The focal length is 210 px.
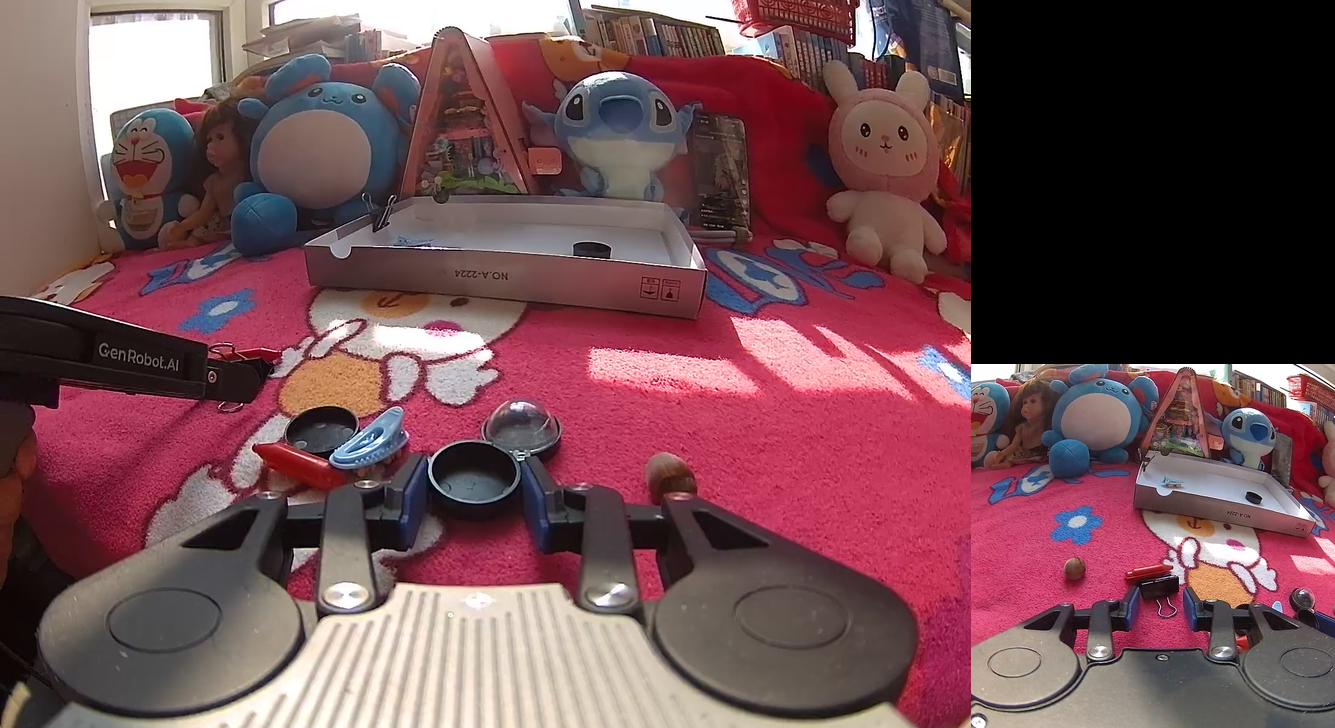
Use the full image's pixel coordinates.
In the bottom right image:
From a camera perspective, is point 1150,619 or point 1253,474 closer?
point 1150,619

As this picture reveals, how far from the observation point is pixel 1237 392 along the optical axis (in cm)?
43.5

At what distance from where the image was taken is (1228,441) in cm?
43.5

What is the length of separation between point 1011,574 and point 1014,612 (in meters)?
0.044

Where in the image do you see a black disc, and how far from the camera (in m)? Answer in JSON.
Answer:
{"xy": [1253, 497], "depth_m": 0.355}

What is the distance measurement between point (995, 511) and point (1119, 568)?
0.223 meters

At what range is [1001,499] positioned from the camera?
0.272 metres

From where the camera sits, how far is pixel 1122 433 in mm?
396

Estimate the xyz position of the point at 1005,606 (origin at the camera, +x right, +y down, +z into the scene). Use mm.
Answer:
(-129, 53, 144)

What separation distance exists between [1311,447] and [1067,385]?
71.6 centimetres

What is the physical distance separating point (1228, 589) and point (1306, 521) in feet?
0.682

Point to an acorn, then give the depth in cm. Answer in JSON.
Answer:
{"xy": [1074, 569], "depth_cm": 17.3}

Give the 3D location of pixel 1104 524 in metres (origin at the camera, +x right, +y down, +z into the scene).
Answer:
(-0.059, -0.026, 0.250)

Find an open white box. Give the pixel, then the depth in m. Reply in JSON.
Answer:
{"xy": [1220, 512], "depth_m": 0.276}

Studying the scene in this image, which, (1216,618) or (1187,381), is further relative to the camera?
(1187,381)

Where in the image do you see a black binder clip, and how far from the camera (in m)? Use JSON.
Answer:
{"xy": [1160, 586], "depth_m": 0.174}

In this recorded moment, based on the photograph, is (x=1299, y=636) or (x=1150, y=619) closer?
(x=1299, y=636)

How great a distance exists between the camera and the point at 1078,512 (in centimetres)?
26.3

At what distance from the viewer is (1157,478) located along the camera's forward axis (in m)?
0.377

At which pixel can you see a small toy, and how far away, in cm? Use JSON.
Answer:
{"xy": [1172, 483], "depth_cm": 34.7}

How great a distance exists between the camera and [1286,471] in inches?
19.72

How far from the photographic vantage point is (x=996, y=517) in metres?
0.234
